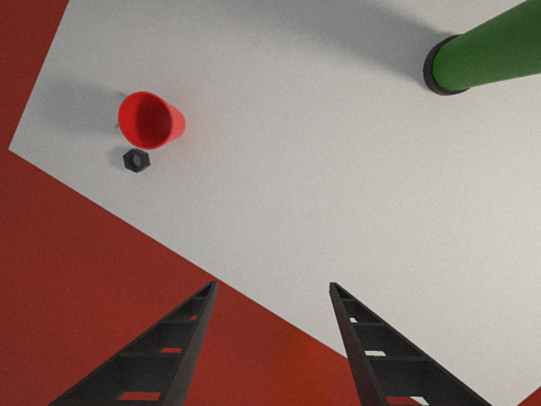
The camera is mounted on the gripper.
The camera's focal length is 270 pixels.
(1) How far do the arm's fingertips sit from the cup?
Solution: 441 mm
(2) how far up or down should you move the gripper, in its own frame, to line up on the spot at pixel (158, 143)?
Solution: up: 59 mm
(3) Please report the distance between the fingertips and the spot at pixel (279, 235).
Solution: 400 mm
(4) How much lateral travel brings the tool tip in line with the spot at pixel (158, 143)?
Solution: left: 192 mm
(5) Looking at this frame, how far are the fingertips from the spot at pixel (201, 194)?
Solution: 412 mm
